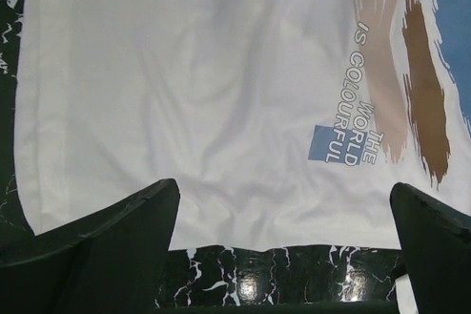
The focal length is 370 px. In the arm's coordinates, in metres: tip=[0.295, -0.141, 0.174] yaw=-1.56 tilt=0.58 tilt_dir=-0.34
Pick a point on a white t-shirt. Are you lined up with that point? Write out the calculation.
White t-shirt: at (294, 64)
Going straight down, the gripper lands at: (243, 106)
Error right in the picture ≈ 0.040 m
Error up in the picture ≈ 0.033 m
Picture right, in the arm's axes = (cos(yaw), sin(yaw)) = (cos(-1.56), sin(-1.56)) = (0.011, -1.000)
Picture up, in the arm's axes = (-sin(yaw), cos(yaw)) = (1.000, 0.011)
Move = error right × picture right + error up × picture up = 0.040 × (0.011, -1.000) + 0.033 × (1.000, 0.011) = (0.033, -0.040) m
New position = tip + move = (0.295, -0.141) + (0.033, -0.040) = (0.328, -0.181) m
Length of the move = √(0.033² + (-0.040)²) = 0.052 m
Lined up (within 0.02 m)? 0.052 ≥ 0.02, so no
